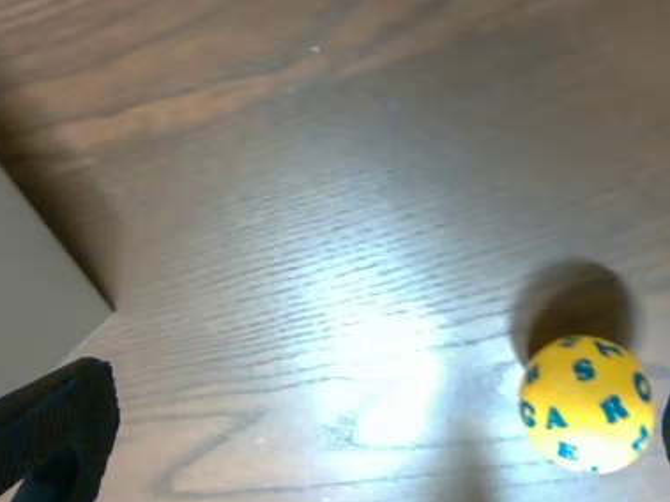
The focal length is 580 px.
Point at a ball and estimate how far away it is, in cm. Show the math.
Location: (586, 382)
Edge pixels: (587, 336), (587, 471)
Apparent size = 471 - 336 = 135 px
True size ≈ 6.3 cm
Depth = focal length × true size / apparent size = 580 × 6.3 / 135 = 27.1 cm
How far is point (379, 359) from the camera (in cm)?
34.1
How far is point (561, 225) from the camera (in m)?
0.299
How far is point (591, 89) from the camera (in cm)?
27.5
